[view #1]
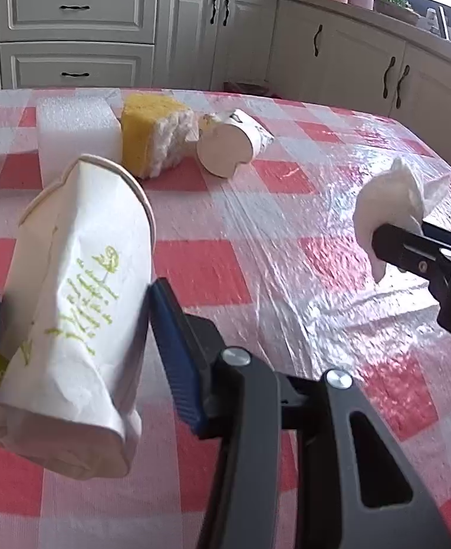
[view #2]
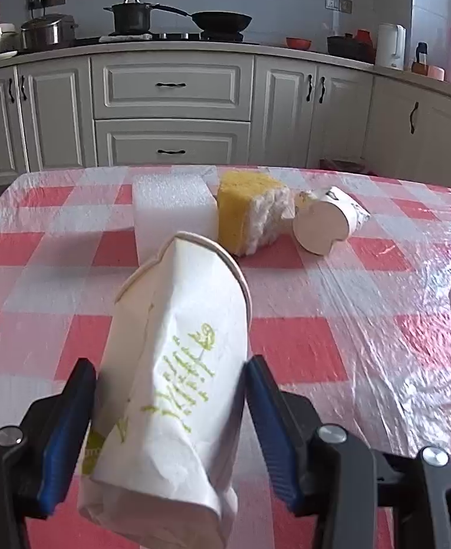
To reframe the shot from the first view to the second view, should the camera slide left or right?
left
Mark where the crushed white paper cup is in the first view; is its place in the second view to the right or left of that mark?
right
